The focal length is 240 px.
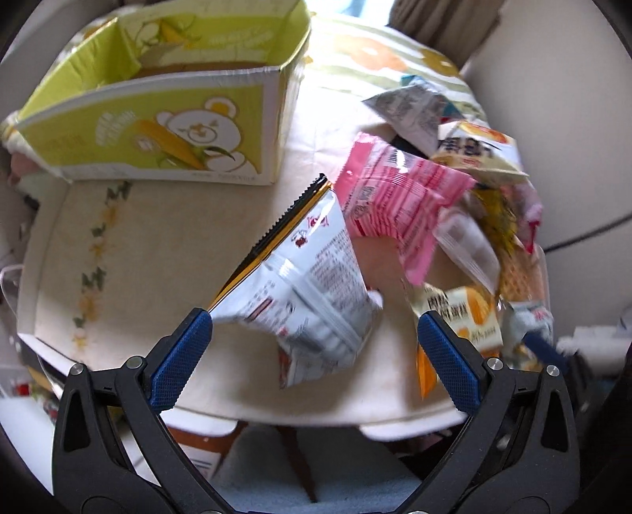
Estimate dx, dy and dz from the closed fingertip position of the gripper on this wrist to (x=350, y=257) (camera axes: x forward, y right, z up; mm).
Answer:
(12, 21, 26)

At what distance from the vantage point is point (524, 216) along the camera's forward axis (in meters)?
0.211

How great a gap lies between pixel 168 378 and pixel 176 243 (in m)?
0.156

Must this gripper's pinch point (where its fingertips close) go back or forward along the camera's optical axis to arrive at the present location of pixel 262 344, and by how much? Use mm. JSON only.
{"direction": "forward", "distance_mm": 48}

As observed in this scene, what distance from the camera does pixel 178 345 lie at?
7.6 cm

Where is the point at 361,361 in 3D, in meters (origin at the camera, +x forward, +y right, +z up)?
(0.186, 0.038, -0.101)

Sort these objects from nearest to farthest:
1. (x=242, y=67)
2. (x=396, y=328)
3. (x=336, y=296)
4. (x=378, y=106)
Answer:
(x=336, y=296)
(x=396, y=328)
(x=378, y=106)
(x=242, y=67)

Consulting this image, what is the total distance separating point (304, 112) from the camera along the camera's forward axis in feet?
0.881

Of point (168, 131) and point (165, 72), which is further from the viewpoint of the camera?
point (165, 72)

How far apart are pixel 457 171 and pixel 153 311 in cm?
28.8

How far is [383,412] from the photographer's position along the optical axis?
16.9 centimetres

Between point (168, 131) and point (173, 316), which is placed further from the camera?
point (173, 316)

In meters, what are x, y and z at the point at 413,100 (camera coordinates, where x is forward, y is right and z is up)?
(0.230, 0.112, 0.163)

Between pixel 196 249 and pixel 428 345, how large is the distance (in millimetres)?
190

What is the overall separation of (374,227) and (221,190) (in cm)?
14.3

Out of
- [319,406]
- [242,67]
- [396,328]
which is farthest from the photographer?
[242,67]

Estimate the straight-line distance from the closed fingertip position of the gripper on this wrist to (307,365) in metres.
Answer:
0.043

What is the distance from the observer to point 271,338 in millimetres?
181

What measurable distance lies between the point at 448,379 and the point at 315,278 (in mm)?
83

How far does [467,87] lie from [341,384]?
3.640 feet

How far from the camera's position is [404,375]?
0.186 meters

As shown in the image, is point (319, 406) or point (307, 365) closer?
point (307, 365)

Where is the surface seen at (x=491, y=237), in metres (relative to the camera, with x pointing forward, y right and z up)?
(0.206, 0.183, 0.004)

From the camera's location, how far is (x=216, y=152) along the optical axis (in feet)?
0.545

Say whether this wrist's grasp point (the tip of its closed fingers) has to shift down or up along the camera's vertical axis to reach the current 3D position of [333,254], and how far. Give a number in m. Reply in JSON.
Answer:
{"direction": "up", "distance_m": 0.028}

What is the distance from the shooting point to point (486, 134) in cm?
18.8

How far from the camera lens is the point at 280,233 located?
0.425ft
